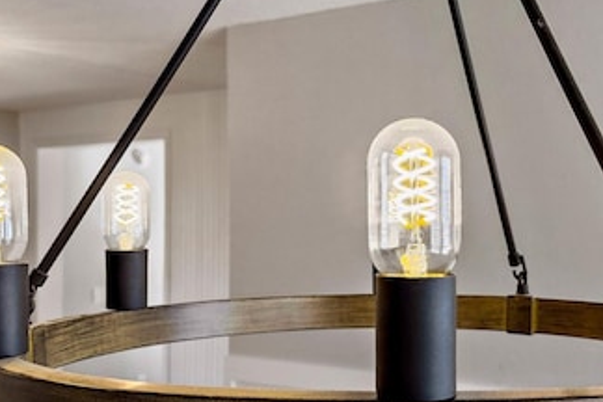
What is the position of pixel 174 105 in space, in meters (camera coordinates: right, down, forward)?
(-0.69, -0.52, 4.57)

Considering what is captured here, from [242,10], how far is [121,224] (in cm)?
168

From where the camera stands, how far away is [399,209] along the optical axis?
60cm

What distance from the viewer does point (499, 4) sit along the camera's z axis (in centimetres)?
225

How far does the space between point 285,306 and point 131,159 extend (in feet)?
13.1

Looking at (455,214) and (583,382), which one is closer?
(455,214)

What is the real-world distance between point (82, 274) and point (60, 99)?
1.28 meters

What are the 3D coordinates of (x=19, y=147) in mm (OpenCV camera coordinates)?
(-1801, -337, 5500)

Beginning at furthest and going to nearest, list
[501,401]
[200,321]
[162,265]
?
1. [162,265]
2. [200,321]
3. [501,401]

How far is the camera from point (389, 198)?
61 cm

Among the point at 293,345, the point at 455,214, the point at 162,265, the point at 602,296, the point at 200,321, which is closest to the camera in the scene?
the point at 455,214

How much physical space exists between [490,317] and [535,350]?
107 cm

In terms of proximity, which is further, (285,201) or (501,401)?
(285,201)

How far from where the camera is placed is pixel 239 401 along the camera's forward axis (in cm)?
55

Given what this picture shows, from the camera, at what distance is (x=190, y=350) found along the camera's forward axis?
15.1 ft

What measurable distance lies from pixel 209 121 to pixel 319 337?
2068 millimetres

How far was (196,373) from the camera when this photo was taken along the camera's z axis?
15.1 feet

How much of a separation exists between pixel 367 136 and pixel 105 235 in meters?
1.48

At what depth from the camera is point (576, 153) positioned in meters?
2.10

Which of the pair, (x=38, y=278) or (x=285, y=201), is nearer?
(x=38, y=278)

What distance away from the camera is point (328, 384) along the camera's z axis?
8.60 feet

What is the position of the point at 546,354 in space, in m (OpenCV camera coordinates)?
(0.66, 0.42, 2.13)

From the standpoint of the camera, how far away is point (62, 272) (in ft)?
18.0
